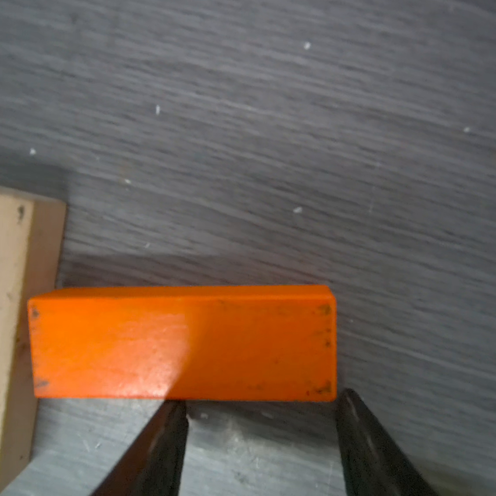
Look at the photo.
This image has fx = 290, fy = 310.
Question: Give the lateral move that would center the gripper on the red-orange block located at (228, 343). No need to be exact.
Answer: Best guess: 1 cm left.

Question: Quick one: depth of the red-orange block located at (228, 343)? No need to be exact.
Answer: Maybe 8 cm.

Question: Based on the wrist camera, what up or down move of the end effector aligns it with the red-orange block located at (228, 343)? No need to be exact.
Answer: Estimate: 3 cm up.

